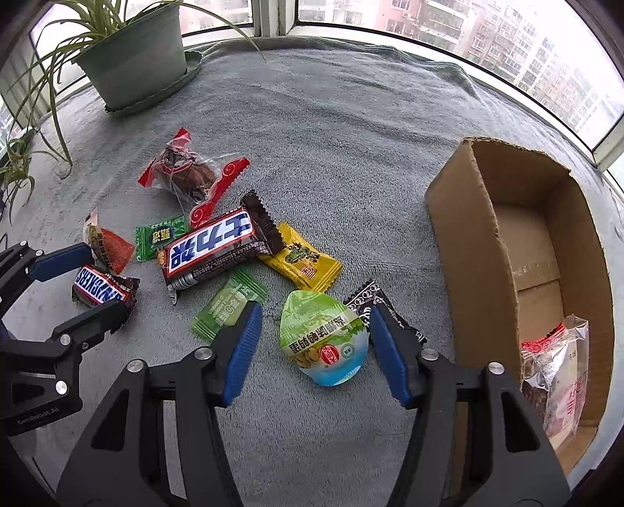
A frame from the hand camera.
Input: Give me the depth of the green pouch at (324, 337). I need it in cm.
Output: About 10.8 cm.
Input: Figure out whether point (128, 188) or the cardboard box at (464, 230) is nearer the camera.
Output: That's the cardboard box at (464, 230).
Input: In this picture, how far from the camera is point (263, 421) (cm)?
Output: About 10.5 cm from the camera.
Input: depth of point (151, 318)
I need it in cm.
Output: About 12.2 cm from the camera.
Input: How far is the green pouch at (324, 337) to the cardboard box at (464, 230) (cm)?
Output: About 9.3 cm.
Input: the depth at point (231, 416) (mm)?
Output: It's about 104 mm away.
